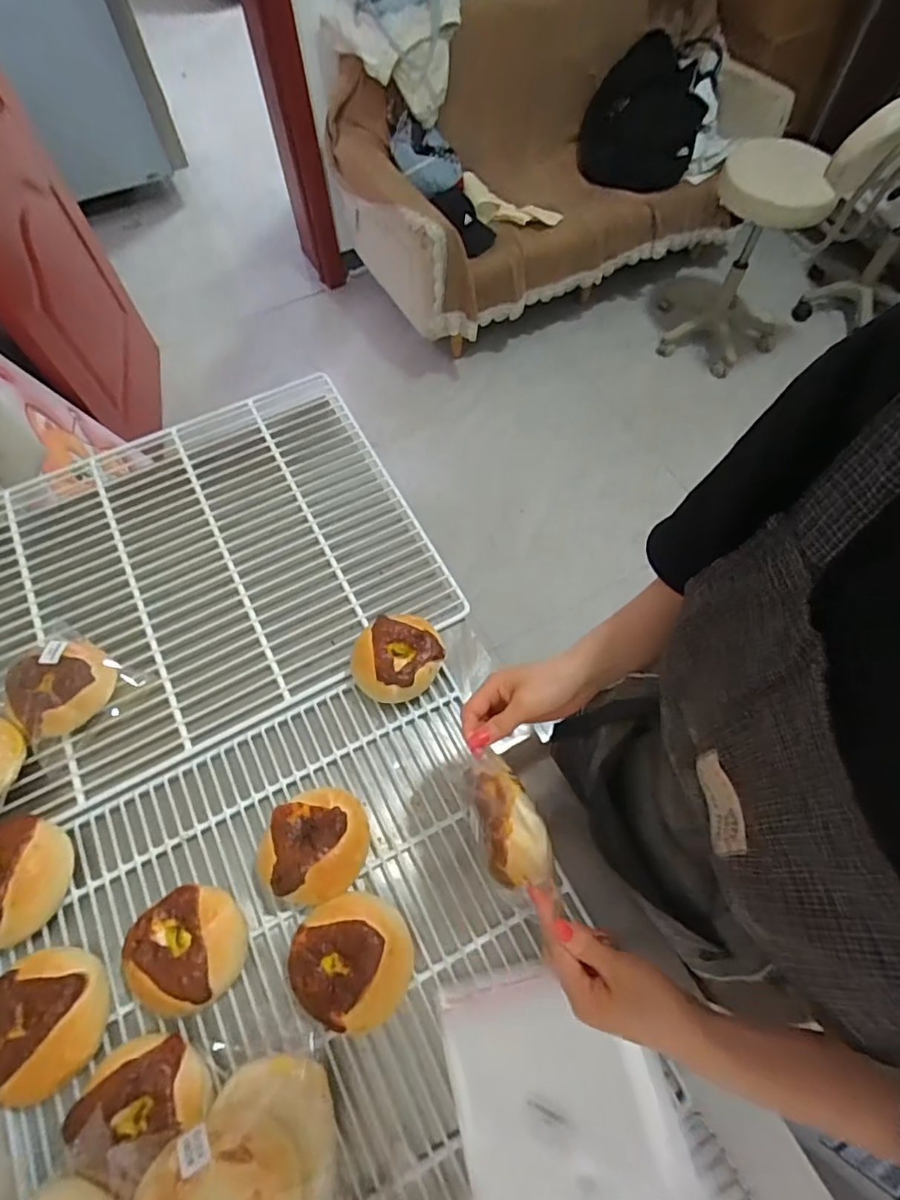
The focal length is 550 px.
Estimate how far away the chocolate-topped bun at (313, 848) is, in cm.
56.6
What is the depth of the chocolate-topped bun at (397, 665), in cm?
65.6
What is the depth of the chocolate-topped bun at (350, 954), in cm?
52.2
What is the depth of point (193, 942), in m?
0.499
